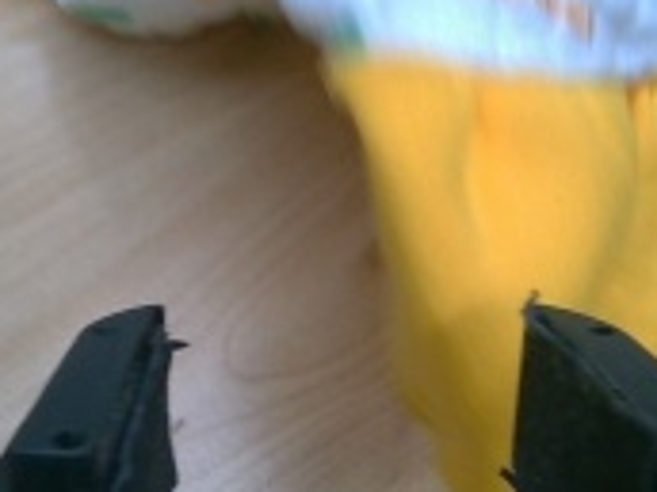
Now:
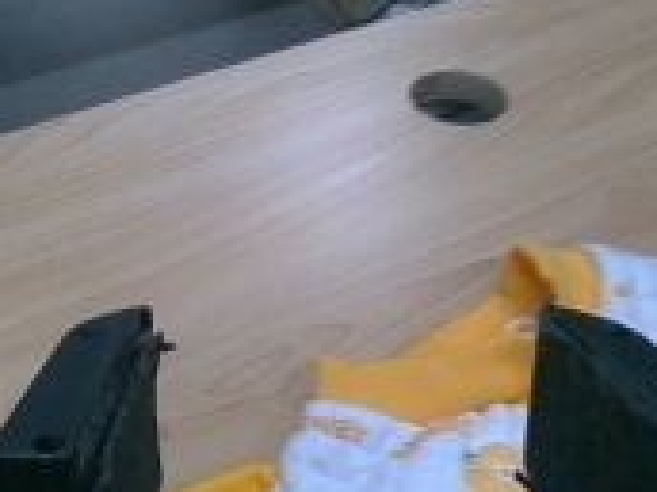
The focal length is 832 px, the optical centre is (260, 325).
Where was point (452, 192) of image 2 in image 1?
out of view
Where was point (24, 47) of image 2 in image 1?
out of view
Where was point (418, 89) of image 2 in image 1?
out of view
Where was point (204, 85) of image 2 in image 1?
out of view
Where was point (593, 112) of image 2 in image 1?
out of view
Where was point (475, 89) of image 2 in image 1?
out of view
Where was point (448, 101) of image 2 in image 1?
out of view
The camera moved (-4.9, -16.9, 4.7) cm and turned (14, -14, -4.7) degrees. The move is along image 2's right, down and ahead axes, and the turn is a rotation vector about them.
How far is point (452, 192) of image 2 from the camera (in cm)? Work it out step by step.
In image 1: out of view, so can't triangulate
Depth by eye ≈ 36.5 cm
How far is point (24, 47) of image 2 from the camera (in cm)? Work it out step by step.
In image 1: out of view, so can't triangulate
Depth by eye ≈ 149.9 cm
